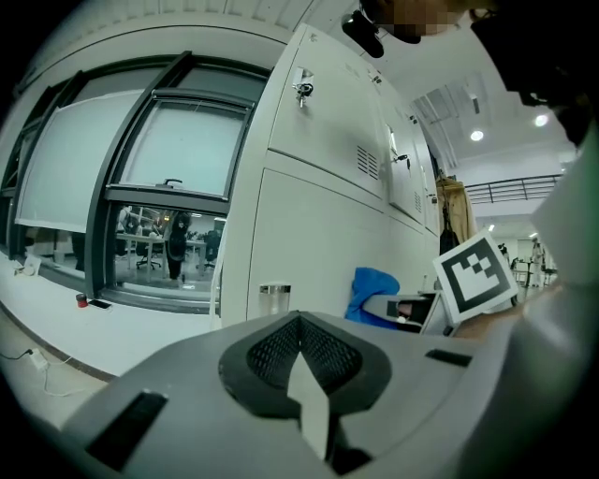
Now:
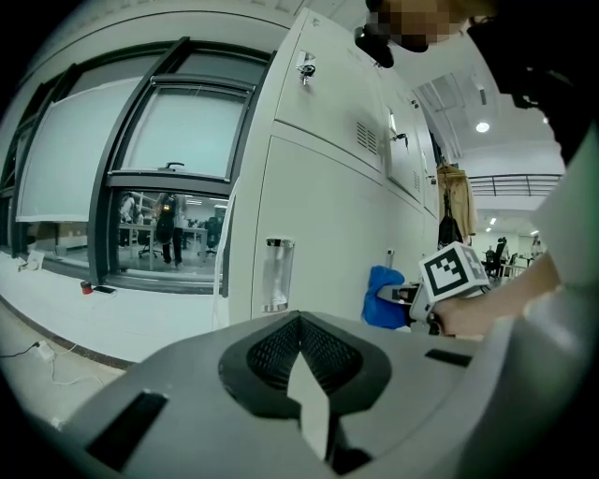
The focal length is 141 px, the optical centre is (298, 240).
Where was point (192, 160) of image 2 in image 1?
[190, 177]
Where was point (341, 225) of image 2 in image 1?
[339, 262]
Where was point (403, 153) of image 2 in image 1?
[404, 174]
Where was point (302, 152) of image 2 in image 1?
[298, 185]
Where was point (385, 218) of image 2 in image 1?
[386, 246]
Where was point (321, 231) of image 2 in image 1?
[318, 271]
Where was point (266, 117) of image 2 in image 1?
[259, 144]
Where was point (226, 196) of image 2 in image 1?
[224, 215]
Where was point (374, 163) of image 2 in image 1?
[375, 189]
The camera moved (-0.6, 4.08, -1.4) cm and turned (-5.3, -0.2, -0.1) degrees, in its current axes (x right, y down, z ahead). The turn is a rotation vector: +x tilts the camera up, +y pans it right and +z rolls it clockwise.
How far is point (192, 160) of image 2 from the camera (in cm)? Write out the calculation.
Same point in image 1: (190, 177)
Lens distortion: too large to triangulate
Depth ≈ 69.7 cm
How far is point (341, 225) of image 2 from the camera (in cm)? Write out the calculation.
Same point in image 1: (339, 262)
Lens distortion: small
Without the rotation = (339, 262) rotated by (5.3, 0.2, 0.1) degrees = (339, 249)
Disparity in y = 249 - 225 = 24 px
Pixels from centre = 249 - 240 = 9 px
Depth = (focal length × move down - pixels from centre × move ahead) / disparity = (141 × 4.08 - 9 × (-1.4)) / 24 = (575.28 - (-12.6)) / 24 = 587.88 / 24 = 24.5 cm
